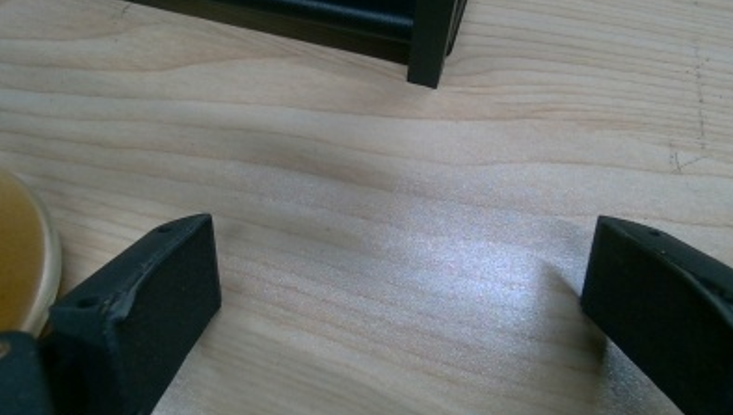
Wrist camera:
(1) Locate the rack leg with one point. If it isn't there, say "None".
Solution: 432,36
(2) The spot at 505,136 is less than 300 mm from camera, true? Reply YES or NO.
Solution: YES
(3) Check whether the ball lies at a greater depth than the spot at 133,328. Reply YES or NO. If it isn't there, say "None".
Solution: None
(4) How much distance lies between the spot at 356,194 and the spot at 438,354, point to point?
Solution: The straight-line distance between the spot at 356,194 and the spot at 438,354 is 64 mm.
